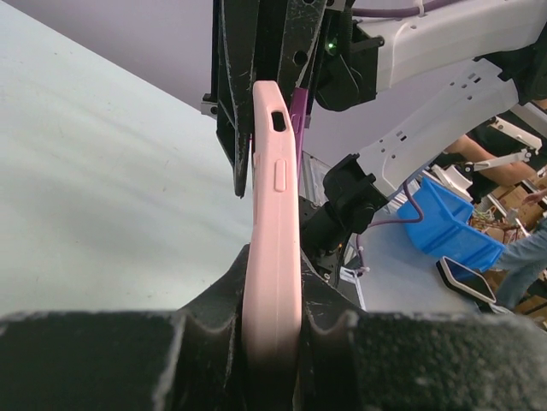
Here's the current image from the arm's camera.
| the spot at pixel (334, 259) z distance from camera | 52.6 centimetres. |
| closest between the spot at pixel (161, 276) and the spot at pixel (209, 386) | The spot at pixel (209, 386). |
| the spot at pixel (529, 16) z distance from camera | 31.9 centimetres. |
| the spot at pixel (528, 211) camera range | 381.8 centimetres. |
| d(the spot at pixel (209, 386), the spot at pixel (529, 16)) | 42.5 centimetres. |
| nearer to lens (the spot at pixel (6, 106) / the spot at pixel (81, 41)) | The spot at pixel (6, 106). |
